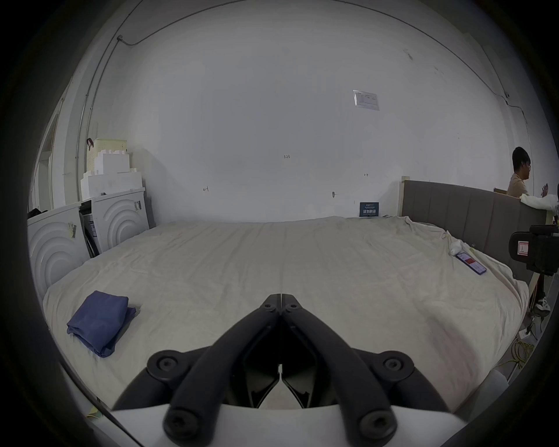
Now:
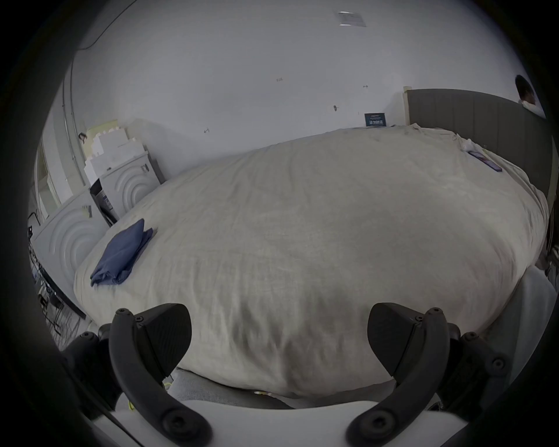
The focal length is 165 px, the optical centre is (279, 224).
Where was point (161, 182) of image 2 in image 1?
[150, 225]
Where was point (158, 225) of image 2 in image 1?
[141, 301]
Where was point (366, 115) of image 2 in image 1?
[361, 204]
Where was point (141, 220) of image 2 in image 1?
[126, 297]
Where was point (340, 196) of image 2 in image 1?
hidden
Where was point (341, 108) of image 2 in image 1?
[338, 194]
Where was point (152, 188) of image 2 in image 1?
[140, 229]
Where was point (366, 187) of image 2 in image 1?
[351, 325]
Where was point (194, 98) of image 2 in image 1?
[201, 152]
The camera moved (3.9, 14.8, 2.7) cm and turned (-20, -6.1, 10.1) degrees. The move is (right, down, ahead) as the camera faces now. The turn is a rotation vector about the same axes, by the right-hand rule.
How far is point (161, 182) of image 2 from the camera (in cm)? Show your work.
In image 1: (150, 225)
Lens distortion: too large to triangulate
Depth by eye ≈ 126.0 cm
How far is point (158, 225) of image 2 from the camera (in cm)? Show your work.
In image 1: (141, 301)
Lens distortion: too large to triangulate
Depth by eye ≈ 39.9 cm
